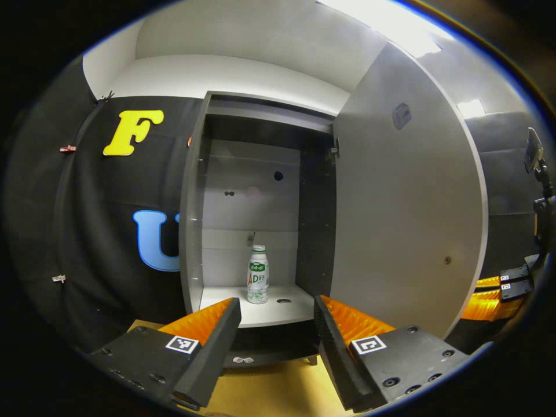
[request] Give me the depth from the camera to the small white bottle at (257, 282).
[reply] Roughly 49.7 centimeters
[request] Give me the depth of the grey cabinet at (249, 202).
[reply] Roughly 65.7 centimeters
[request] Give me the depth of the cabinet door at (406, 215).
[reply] Roughly 24.6 centimeters
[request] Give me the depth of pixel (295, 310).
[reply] Roughly 45.2 centimeters
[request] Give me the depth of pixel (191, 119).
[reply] Roughly 80.2 centimeters
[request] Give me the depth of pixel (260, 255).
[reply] Roughly 52.1 centimeters
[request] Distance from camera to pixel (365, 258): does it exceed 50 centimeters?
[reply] Nope
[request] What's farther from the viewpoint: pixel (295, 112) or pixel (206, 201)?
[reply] Pixel (206, 201)
